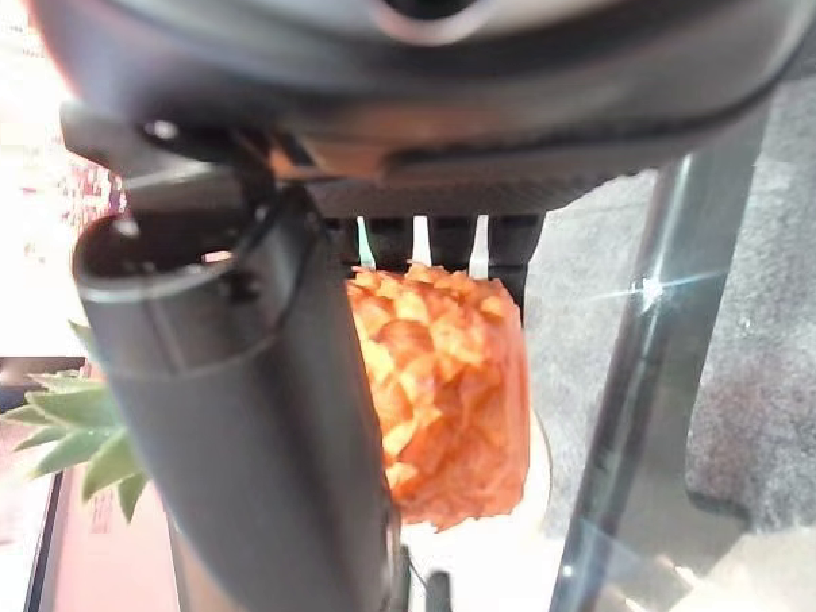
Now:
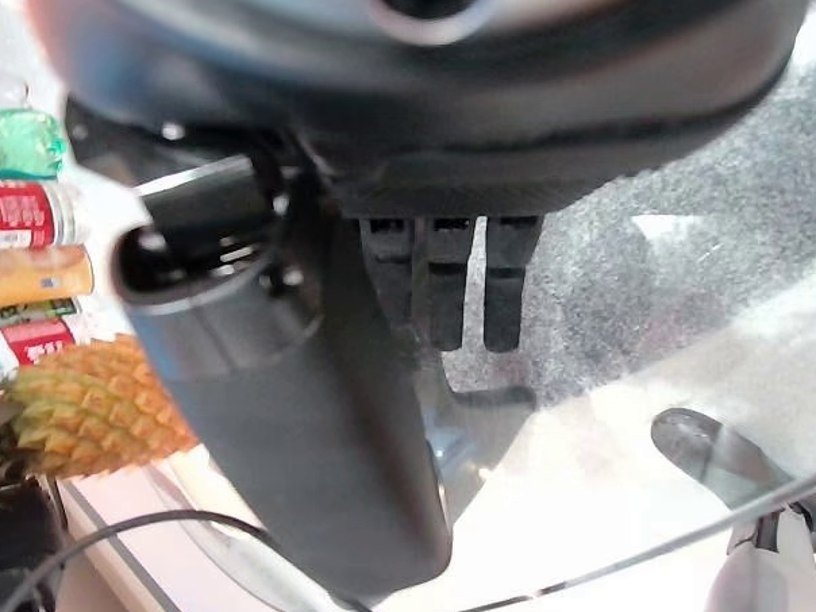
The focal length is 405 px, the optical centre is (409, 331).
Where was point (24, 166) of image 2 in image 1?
hidden
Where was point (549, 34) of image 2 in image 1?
on the gripper
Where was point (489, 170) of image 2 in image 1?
on the gripper
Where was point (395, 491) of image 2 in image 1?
on the gripper
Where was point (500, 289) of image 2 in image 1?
moved
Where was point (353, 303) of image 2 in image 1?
on the gripper
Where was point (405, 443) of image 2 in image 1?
on the gripper
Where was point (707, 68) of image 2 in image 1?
on the gripper
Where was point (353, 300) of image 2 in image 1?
on the gripper
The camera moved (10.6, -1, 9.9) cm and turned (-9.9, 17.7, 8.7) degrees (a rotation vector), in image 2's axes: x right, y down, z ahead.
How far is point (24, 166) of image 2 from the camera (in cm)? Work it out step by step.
In image 1: hidden, so can't triangulate
Depth by eye ≈ 37.0 cm
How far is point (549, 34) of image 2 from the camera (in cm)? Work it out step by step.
In image 1: it moves with the camera, so can't triangulate
Depth by eye ≈ 3.9 cm
